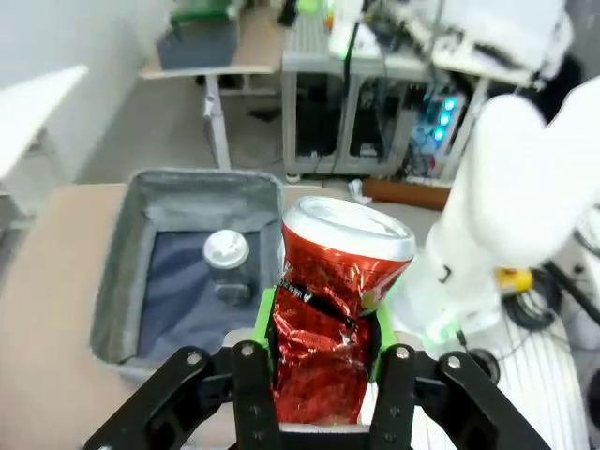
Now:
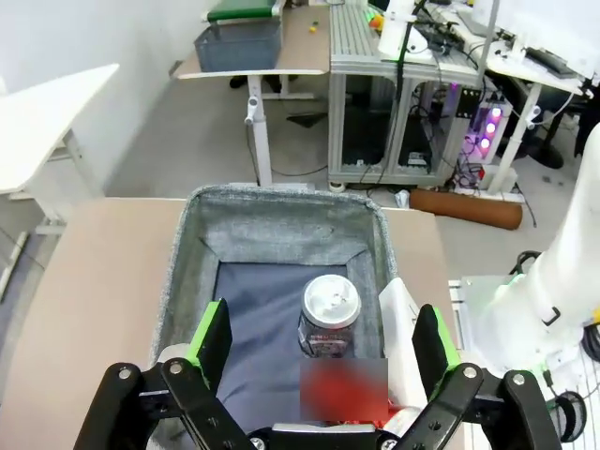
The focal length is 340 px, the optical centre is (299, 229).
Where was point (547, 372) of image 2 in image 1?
[460, 332]
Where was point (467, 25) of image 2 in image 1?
[420, 22]
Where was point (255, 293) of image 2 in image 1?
[185, 255]
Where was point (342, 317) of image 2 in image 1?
[232, 260]
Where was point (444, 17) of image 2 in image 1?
[401, 14]
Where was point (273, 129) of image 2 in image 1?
[233, 125]
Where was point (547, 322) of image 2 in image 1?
[442, 281]
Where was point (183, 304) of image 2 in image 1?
[126, 261]
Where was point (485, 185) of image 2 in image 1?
[436, 173]
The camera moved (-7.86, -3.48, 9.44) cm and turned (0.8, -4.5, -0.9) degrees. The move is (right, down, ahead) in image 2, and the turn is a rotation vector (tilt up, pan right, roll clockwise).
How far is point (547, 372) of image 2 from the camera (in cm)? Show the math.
In image 1: (460, 332)
Lens distortion: too large to triangulate
Depth ≈ 40.0 cm
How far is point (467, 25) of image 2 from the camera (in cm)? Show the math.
In image 1: (420, 22)
Lens distortion: too large to triangulate
Depth ≈ 139.2 cm
